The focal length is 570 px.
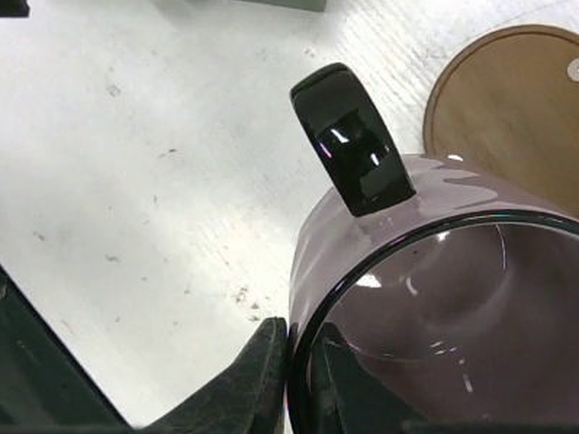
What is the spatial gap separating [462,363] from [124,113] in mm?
267

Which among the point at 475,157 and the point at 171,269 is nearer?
the point at 475,157

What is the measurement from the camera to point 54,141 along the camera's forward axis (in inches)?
14.78

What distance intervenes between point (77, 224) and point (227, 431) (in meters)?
0.33

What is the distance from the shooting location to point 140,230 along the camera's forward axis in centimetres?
36.4

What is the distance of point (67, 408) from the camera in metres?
0.38

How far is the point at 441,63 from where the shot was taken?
32.2 centimetres

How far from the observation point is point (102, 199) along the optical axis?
36.9 centimetres

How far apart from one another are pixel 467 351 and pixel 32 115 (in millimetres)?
317

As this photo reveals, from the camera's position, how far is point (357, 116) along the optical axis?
4.76 inches

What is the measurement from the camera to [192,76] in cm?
35.4

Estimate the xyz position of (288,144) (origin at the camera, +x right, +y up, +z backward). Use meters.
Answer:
(-0.001, 0.042, -0.342)

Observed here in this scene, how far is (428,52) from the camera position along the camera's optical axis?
323 mm

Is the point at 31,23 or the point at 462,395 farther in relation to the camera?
the point at 31,23

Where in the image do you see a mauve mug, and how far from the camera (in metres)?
[428, 308], 0.190 metres

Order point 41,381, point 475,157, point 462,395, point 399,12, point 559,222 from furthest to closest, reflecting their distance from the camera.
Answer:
point 41,381 > point 399,12 > point 475,157 > point 462,395 > point 559,222

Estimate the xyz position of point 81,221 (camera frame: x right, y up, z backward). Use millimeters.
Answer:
(-134, -3, -373)
